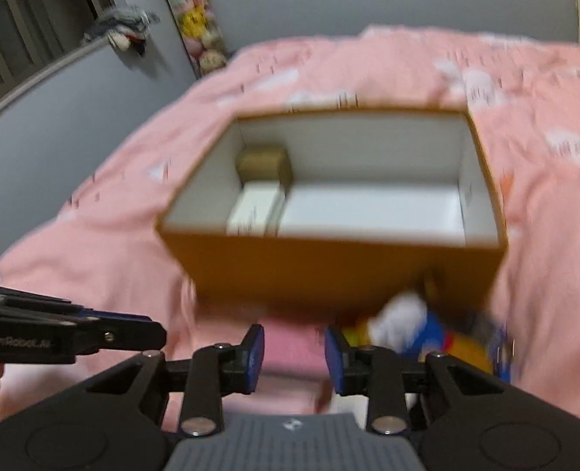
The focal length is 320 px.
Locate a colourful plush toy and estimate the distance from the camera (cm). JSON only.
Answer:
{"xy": [426, 336], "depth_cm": 21.3}

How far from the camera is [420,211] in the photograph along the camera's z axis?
0.374 meters

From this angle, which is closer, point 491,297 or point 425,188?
point 491,297

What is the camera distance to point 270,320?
31.2 cm

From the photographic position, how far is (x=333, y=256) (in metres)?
0.236

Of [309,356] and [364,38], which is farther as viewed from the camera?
[364,38]

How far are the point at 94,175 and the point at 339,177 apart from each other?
1.671 feet

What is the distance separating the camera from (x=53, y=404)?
49 mm

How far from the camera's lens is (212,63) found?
6.339ft

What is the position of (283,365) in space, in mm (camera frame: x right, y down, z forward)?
(-5, 101, 241)

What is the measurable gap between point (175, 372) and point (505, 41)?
1129 mm

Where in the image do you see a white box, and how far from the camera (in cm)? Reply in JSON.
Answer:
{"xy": [256, 209], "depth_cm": 40.1}

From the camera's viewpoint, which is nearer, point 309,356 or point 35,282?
point 309,356

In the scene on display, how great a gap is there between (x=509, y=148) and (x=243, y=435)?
51.0 centimetres

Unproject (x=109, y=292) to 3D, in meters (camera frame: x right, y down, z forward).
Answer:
(-0.188, 0.056, 0.296)

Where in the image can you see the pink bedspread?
(559,180)

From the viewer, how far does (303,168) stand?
44.9cm

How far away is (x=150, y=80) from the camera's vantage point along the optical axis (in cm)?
169.5

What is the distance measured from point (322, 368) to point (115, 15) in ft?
6.465

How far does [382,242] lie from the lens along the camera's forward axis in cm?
21.0

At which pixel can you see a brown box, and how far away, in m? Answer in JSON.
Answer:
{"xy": [263, 165], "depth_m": 0.411}
